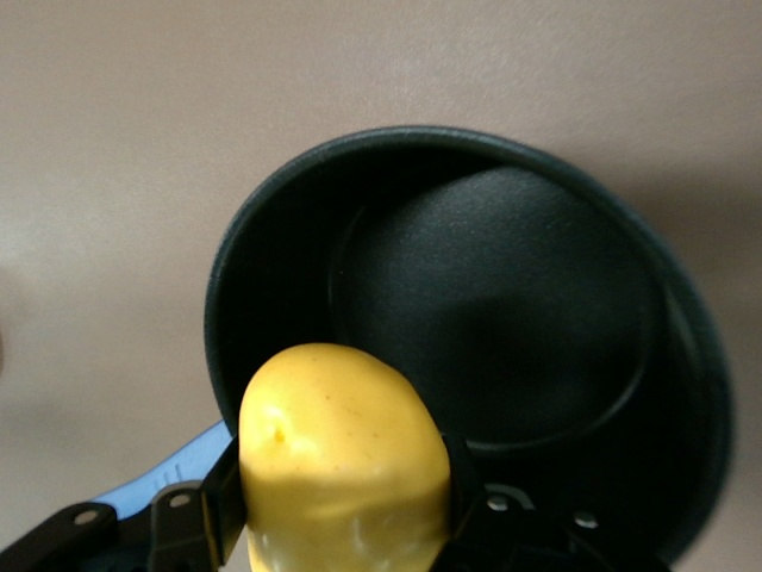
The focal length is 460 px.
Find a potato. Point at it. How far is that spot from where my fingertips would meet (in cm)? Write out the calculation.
Where the fingertips would meet: pixel (353, 455), depth ≈ 16.4 cm
Potato: pixel (344, 459), depth ≈ 11.6 cm
Forward = object depth − fingertip depth = 11.6 − 16.4 = -4.8 cm
Right of the fingertips ≈ 0.1 cm
Down from the fingertips ≈ -1.6 cm
Straight-line distance = √(forward² + right² + down²) = √((-4.8)² + 0.1² + (-1.6)²) = 5.1 cm
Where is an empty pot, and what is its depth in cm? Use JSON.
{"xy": [499, 321], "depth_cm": 20.2}
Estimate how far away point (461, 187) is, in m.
0.193
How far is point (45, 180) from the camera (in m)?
0.330
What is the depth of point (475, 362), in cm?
21.1
